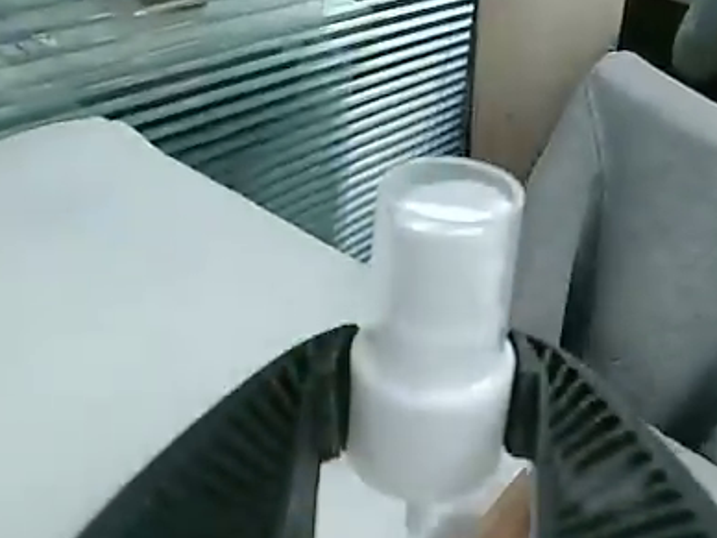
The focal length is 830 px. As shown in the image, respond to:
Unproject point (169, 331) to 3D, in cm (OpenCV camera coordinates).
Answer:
(-11.9, 3.9, 55.3)

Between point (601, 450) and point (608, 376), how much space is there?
484 mm

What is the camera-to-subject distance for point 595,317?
1.828ft

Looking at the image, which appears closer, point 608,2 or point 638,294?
point 638,294

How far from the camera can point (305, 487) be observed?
0.340ft

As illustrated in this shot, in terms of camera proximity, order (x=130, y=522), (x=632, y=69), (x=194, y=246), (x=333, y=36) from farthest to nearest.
(x=333, y=36), (x=194, y=246), (x=632, y=69), (x=130, y=522)

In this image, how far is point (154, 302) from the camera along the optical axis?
0.575m

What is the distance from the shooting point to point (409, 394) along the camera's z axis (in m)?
0.121

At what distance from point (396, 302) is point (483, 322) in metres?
0.013

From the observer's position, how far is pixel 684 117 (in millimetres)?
452

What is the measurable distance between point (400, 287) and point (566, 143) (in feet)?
1.414

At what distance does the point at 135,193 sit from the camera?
2.214ft

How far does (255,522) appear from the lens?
91 mm

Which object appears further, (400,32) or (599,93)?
(400,32)

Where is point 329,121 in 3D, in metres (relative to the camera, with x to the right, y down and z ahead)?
(-0.036, -0.184, 1.039)

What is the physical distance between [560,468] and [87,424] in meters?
0.432

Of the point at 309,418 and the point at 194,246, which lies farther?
the point at 194,246

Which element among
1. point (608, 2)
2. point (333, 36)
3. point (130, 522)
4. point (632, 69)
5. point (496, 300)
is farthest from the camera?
point (608, 2)

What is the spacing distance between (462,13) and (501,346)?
1.068m

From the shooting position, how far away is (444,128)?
1.216 meters

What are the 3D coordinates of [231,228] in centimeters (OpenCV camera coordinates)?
(-9.6, -3.1, 64.8)

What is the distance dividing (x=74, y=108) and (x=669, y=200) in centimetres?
54.8

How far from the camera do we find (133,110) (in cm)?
83.1
